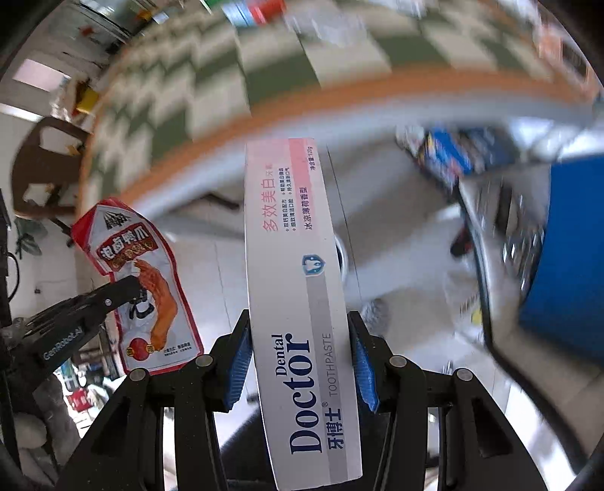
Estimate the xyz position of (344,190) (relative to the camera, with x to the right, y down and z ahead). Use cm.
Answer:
(17.5, -26.6, 89.5)

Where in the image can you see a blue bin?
(570,257)

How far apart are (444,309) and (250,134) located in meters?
0.908

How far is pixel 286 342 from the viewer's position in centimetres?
10.2

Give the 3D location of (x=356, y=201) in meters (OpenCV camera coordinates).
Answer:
(0.221, -0.220, 0.882)

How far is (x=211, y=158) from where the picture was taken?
0.197m

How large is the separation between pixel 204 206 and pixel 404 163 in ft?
3.095

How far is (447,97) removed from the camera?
0.459 feet

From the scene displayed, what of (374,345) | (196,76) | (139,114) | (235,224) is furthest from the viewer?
(235,224)

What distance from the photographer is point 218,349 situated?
0.277 feet

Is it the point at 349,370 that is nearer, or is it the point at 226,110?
the point at 349,370

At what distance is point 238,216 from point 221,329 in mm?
531

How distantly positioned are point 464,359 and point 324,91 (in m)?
1.053

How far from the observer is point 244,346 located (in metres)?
0.094

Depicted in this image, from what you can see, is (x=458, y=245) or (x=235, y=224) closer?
(x=458, y=245)

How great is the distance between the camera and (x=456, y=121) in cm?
18.4

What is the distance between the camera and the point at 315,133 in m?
0.194

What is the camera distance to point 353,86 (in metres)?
0.163
